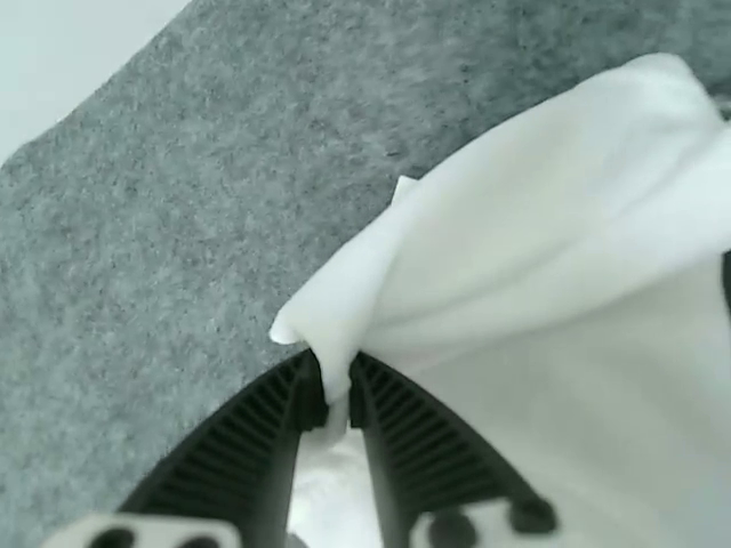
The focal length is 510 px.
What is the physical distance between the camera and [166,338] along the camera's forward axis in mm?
186

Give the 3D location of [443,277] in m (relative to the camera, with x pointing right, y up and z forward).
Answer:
(0.021, -0.001, 0.136)

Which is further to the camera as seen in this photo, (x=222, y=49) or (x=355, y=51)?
(x=222, y=49)

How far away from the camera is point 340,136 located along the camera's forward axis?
0.171m

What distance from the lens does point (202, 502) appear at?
3.22 inches

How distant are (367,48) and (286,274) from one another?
80 millimetres

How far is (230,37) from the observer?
0.636ft

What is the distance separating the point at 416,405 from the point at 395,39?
12.0 centimetres

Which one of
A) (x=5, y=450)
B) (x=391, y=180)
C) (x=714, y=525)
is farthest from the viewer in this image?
(x=5, y=450)

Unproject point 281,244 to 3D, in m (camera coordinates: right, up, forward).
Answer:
(-0.028, 0.010, 0.174)

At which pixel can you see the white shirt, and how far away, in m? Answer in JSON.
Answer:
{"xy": [537, 285], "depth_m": 0.130}

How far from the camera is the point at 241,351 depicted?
6.82 inches

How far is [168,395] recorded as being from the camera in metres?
0.181

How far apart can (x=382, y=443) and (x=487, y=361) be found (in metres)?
0.048

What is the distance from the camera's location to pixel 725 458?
0.392 feet

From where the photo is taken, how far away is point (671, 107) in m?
0.121

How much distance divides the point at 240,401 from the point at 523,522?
6.0 cm
